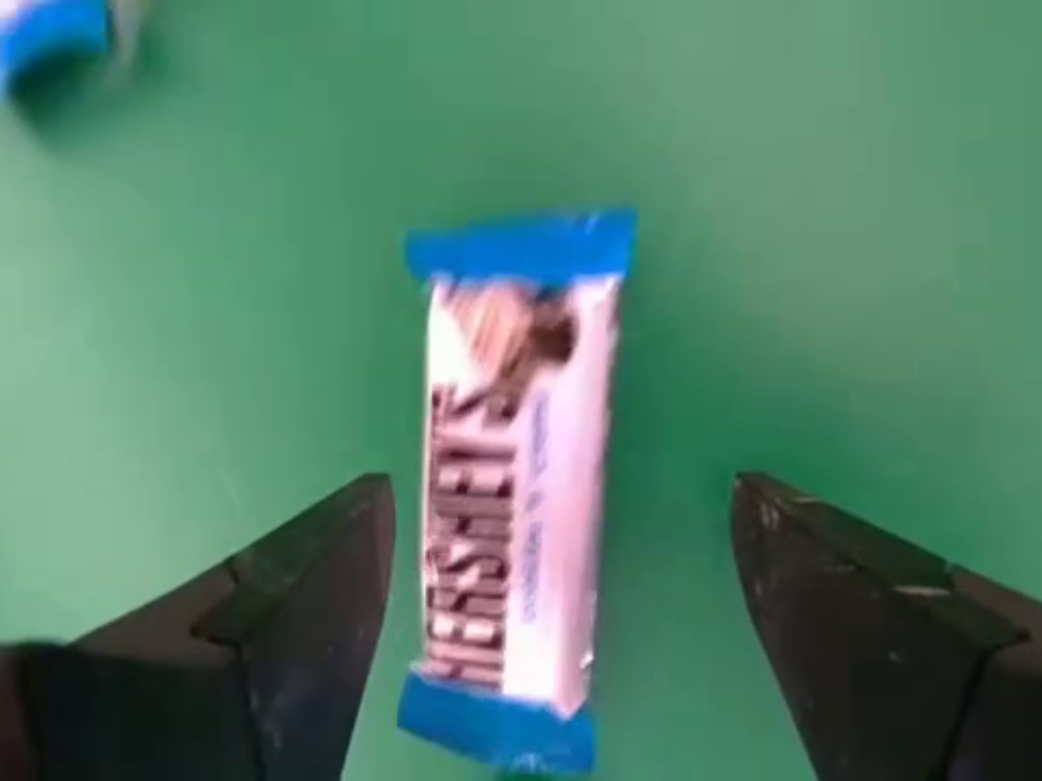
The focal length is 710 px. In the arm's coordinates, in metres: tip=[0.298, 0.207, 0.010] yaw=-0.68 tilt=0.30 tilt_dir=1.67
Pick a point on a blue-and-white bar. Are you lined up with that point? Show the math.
Blue-and-white bar: at (506, 493)
Spot straight below the gripper: (565, 504)
Error right in the image ≈ -0.009 m
Error up in the image ≈ 0.002 m
Image right, in the arm's axes = (cos(yaw), sin(yaw)) = (cos(-0.68), sin(-0.68)) = (0.778, -0.629)
Image up, in the arm's axes = (-sin(yaw), cos(yaw)) = (0.629, 0.778)
Move = error right × image right + error up × image up = -0.009 × (0.778, -0.629) + 0.002 × (0.629, 0.778) = (-0.006, 0.007) m
Goal = tip + move = (0.298, 0.207) + (-0.006, 0.007) = (0.292, 0.214) m
Length of the move = √((-0.006)² + 0.007²) = 0.009 m
Lined up (within 0.02 m)? 0.009 < 0.02, so yes
